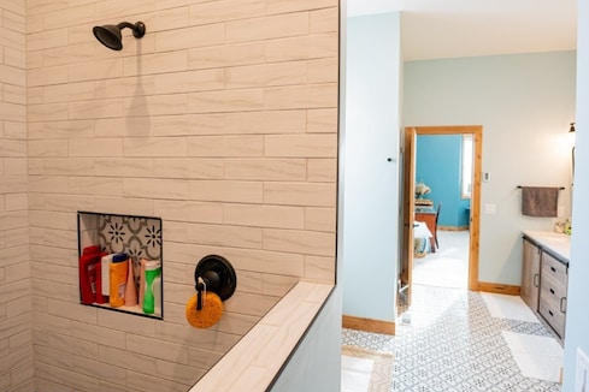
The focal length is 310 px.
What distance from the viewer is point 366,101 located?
2876mm

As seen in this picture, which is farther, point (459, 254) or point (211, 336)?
point (459, 254)

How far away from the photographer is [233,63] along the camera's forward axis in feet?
3.72

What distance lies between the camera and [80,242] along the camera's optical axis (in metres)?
1.50

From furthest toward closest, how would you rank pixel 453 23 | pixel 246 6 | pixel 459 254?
1. pixel 459 254
2. pixel 453 23
3. pixel 246 6

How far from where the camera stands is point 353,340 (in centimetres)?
291

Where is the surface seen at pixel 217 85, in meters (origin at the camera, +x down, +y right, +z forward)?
(-0.42, -0.29, 1.17)

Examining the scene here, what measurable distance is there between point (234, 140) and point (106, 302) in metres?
0.99

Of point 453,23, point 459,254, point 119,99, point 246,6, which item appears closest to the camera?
point 246,6

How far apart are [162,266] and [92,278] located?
41cm

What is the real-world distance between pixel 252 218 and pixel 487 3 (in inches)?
111

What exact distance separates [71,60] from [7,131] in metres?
0.44

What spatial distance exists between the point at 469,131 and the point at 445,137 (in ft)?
13.3

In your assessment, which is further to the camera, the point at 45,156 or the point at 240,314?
the point at 45,156

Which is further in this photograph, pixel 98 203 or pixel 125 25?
pixel 98 203

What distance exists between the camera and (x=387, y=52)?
2.74 metres

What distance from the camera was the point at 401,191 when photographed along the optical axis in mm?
3632

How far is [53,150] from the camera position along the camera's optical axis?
4.93 feet

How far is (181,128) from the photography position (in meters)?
1.24

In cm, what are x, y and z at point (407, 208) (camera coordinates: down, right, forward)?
(14, 132, 348)

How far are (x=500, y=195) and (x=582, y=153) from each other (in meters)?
3.49

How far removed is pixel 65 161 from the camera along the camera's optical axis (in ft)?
4.86

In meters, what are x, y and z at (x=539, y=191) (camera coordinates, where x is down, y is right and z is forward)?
(-0.06, 3.03, 3.57)
